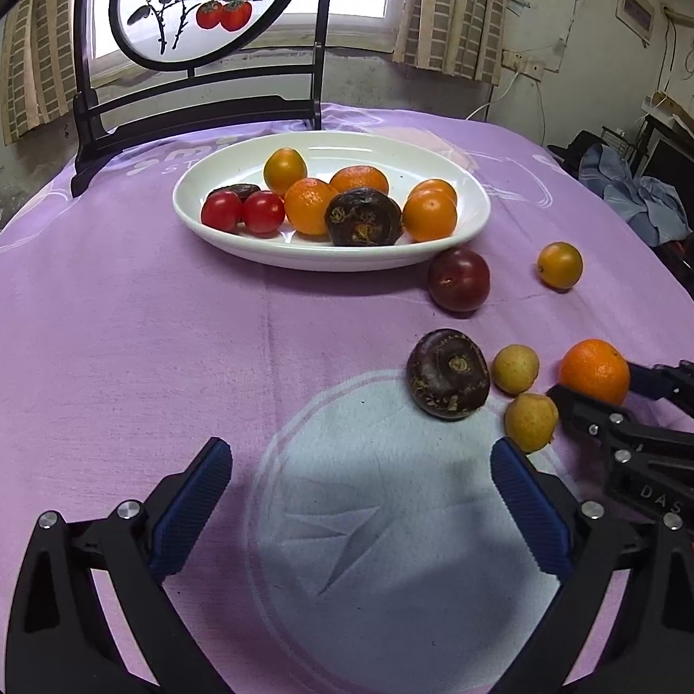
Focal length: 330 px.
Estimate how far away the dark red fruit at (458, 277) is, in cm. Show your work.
Physical span ≈ 3.8 cm
Endpoints: (458, 247), (458, 312)
Span in the image = 312 − 247 = 65 px
Depth = focal length × physical span ÷ span in the image = 330 × 3.8 ÷ 65 = 19.3 cm
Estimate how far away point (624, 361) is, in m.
0.140
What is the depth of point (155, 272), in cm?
18.9
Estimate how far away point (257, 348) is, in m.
0.163
